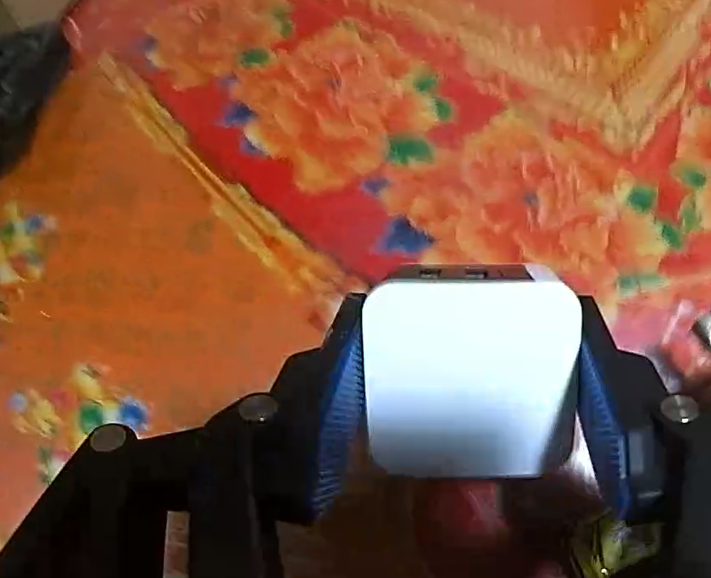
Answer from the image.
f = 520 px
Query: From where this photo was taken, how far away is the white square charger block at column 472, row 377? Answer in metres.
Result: Its depth is about 0.100 m.
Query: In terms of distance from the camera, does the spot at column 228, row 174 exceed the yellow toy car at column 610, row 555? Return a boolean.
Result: true
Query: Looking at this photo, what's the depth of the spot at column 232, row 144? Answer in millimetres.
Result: The spot at column 232, row 144 sits about 216 mm away.
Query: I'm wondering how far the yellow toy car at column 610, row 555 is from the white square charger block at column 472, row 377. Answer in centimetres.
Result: Approximately 5.9 cm.
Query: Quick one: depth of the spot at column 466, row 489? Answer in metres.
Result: Estimated at 0.141 m.
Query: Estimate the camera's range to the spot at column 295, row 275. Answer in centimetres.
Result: 18.2 cm.
